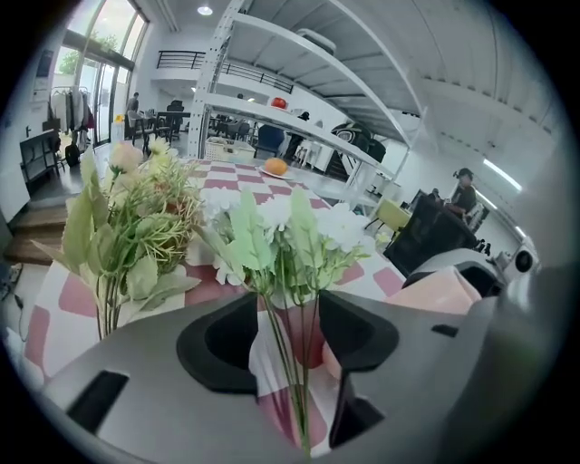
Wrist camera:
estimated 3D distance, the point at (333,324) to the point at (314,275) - 1.6 inches
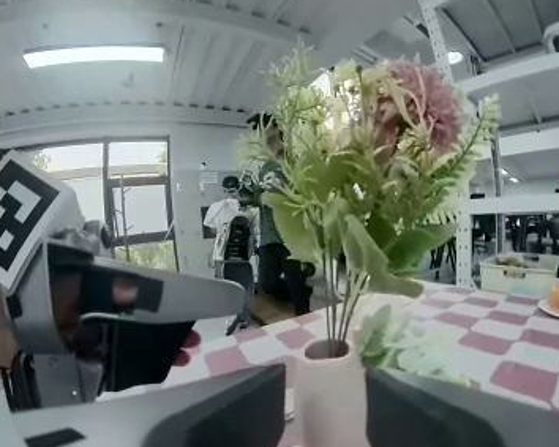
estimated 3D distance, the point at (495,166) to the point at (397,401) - 55.4 inches
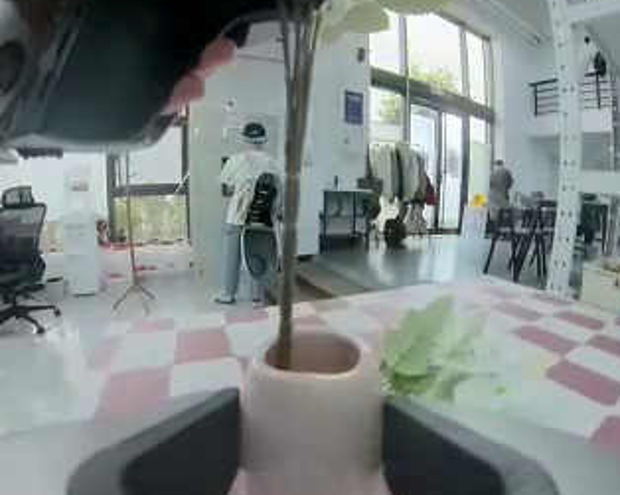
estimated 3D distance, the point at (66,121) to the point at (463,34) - 252.4 inches
